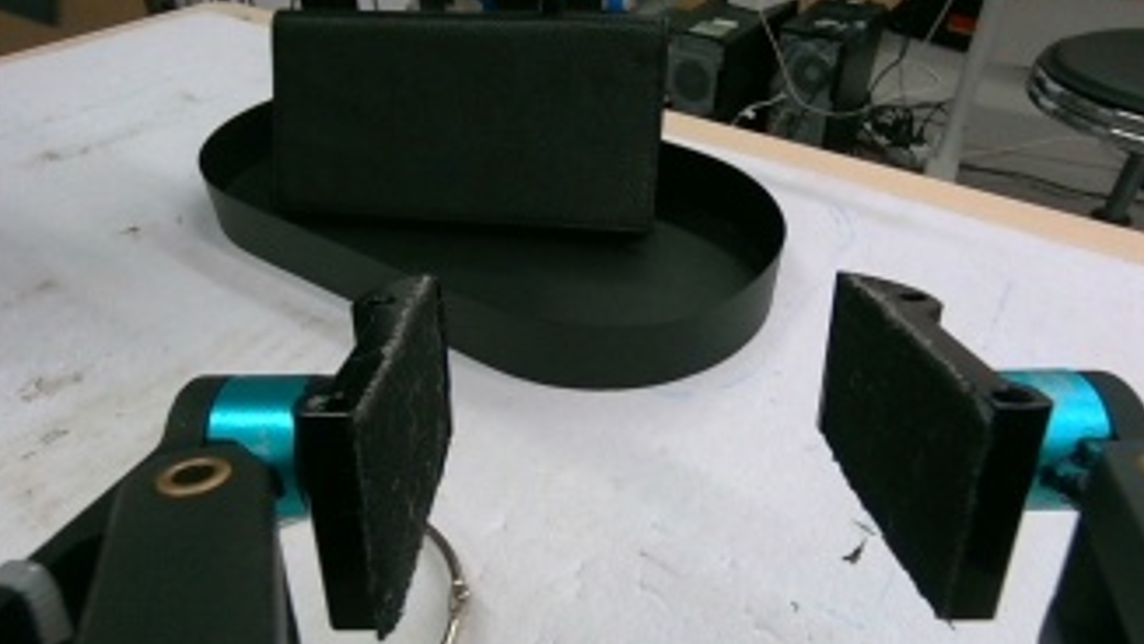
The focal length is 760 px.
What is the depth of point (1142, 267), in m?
0.343
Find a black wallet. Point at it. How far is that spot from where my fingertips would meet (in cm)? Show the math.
Where the fingertips would meet: at (637, 418), depth ~ 11.2 cm
Black wallet: at (460, 120), depth ~ 34.9 cm
Forward = object depth - fingertip depth = 34.9 - 11.2 = 23.7 cm
Right of the fingertips ~ -6.2 cm
Down from the fingertips ~ -12.3 cm
Distance = sqrt(forward**2 + right**2 + down**2) = sqrt(23.7**2 + (-6.2)**2 + (-12.3)**2) = 27.4 cm
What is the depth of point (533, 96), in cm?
34.2
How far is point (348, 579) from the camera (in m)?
0.081
